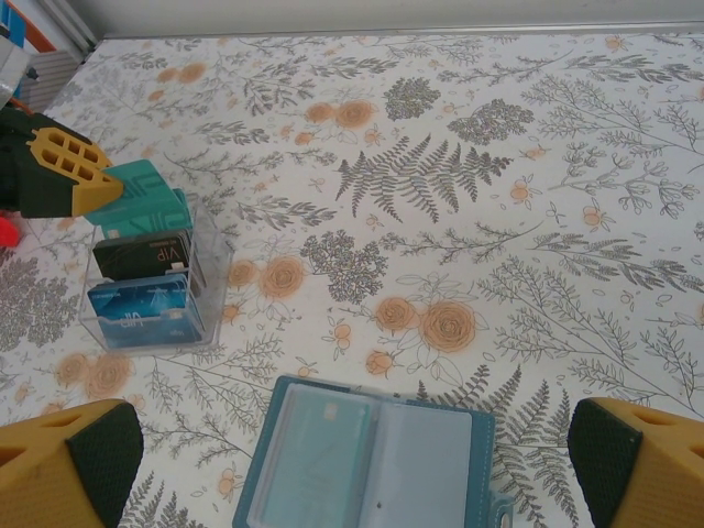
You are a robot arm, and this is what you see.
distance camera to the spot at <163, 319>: 343 mm
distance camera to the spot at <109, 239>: 368 mm
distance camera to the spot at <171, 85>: 571 mm
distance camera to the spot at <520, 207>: 350 mm
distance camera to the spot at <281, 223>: 406 mm
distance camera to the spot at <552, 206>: 343 mm
